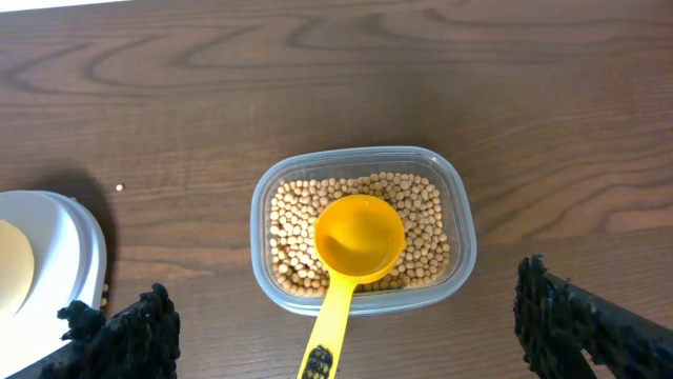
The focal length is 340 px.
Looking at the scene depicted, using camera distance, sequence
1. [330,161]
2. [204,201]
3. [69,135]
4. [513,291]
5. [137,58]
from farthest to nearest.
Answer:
1. [137,58]
2. [69,135]
3. [204,201]
4. [513,291]
5. [330,161]

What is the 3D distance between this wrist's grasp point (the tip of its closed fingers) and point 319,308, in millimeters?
142

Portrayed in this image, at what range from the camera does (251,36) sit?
404 millimetres

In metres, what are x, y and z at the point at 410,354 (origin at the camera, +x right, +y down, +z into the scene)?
(0.064, 0.138, 0.282)

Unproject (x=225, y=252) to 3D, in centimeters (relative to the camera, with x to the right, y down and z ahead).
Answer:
(-9.9, 6.0, 31.4)

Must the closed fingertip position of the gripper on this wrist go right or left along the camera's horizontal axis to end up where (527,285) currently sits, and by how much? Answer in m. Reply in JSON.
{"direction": "right", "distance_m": 0.051}

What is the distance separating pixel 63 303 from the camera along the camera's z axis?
26.9cm

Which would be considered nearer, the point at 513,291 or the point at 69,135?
the point at 513,291

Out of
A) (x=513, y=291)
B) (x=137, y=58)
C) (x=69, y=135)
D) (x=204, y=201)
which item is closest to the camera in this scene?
(x=513, y=291)

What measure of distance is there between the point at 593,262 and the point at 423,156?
193 mm

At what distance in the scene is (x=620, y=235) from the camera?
1.028 feet

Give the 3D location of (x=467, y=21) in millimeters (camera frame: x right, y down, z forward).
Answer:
(161, -199, 407)

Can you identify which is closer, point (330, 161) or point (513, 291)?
point (330, 161)

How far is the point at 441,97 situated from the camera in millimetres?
369

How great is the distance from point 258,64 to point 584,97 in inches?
14.23

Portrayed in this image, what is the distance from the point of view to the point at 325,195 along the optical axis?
11.01 inches

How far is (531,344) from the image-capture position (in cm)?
8.7

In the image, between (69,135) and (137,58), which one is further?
(137,58)

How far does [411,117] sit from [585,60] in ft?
0.714

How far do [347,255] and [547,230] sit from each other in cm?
20.1

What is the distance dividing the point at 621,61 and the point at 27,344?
63.7 cm

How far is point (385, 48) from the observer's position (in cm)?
39.4

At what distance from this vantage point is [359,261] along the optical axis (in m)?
0.244

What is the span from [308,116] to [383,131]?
3.17 inches

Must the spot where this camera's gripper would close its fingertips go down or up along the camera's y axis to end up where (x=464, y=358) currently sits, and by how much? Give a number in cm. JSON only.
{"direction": "down", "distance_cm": 10.6}

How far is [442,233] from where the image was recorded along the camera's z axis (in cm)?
26.9

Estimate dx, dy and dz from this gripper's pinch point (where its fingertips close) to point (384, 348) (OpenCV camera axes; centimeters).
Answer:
(4.3, 10.0, 18.9)
